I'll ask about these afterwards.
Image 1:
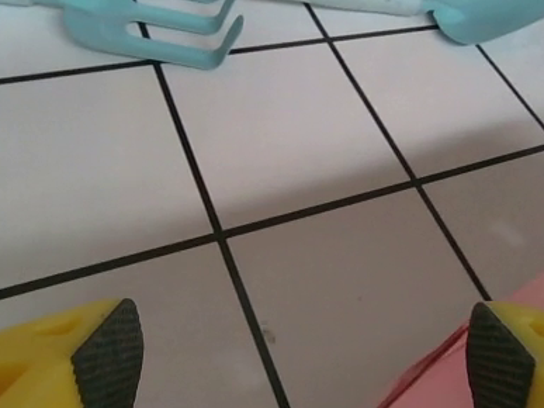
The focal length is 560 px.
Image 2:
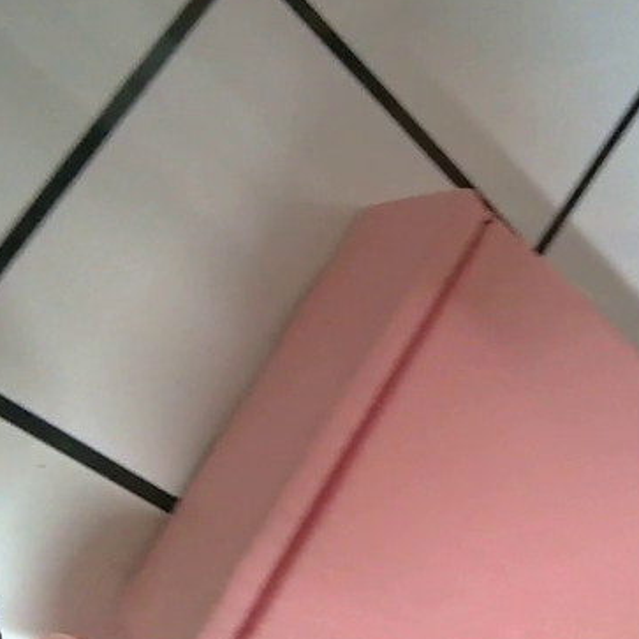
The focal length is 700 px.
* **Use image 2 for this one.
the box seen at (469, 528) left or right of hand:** right
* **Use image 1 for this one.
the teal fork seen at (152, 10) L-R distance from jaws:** left by 7.9 centimetres
